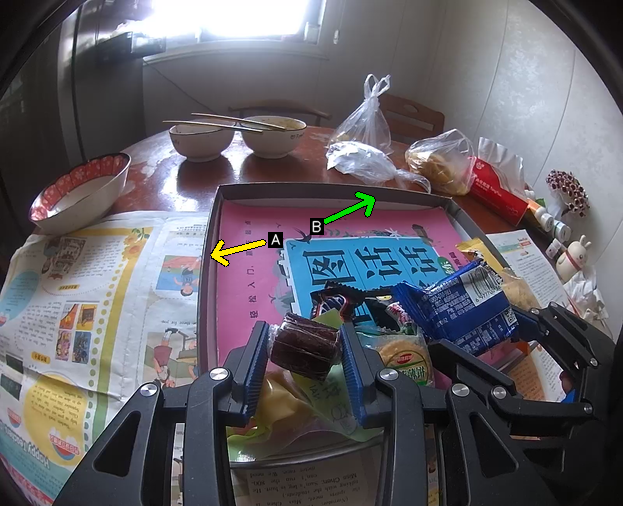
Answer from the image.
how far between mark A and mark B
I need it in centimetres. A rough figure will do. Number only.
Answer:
19
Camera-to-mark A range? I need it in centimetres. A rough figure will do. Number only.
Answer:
17
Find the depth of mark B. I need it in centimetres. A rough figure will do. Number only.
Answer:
27
